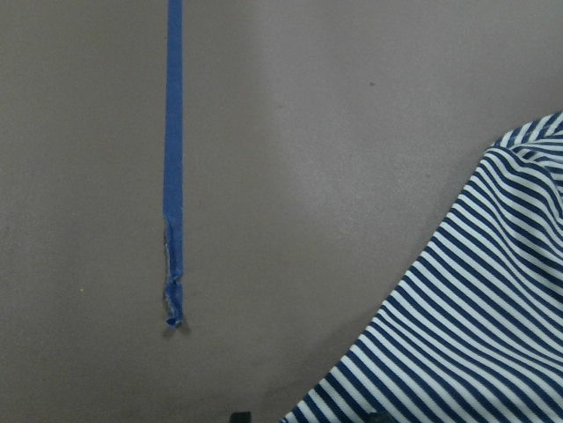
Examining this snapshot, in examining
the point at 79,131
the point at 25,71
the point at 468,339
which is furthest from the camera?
the point at 25,71

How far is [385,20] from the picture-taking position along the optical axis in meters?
0.28

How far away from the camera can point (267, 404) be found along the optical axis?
167mm

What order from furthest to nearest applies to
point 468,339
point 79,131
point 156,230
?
point 79,131
point 156,230
point 468,339

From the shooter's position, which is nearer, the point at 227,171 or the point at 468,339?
the point at 468,339

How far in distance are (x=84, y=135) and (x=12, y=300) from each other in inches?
3.77

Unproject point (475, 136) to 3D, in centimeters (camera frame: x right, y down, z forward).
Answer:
(11.2, -4.5, 23.7)

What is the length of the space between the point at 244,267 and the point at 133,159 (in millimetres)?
89

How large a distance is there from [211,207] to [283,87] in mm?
93

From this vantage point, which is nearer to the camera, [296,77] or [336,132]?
[336,132]

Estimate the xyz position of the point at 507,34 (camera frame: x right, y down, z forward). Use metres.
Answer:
(0.155, -0.123, 0.280)

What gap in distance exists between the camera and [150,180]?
0.22 m

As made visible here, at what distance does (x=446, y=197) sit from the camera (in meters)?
0.22

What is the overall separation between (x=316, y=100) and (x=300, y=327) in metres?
0.14

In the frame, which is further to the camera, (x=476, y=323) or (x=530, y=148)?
(x=530, y=148)

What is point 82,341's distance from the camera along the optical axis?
0.18m

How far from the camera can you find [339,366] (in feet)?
0.55

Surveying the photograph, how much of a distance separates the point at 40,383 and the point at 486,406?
0.18 meters

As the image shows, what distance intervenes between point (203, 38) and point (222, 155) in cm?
9.7

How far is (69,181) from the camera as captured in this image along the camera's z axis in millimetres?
217

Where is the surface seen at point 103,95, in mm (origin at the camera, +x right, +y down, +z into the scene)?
(-107, -71, 246)

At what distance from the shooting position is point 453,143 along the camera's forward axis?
9.22 inches

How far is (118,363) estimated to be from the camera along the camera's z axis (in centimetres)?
17.4
